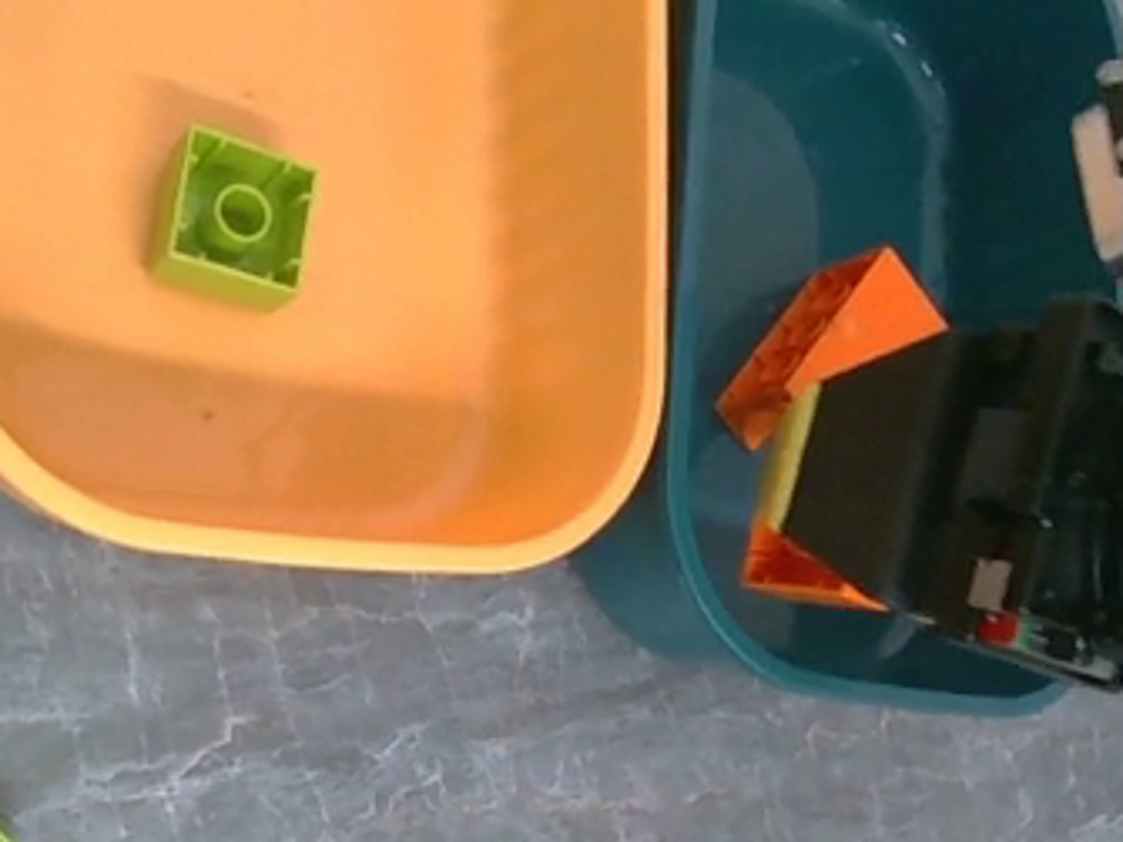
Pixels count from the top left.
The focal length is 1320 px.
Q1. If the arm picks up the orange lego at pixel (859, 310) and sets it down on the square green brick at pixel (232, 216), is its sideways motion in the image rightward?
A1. No.

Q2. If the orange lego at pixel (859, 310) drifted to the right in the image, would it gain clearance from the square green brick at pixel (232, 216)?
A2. Yes.

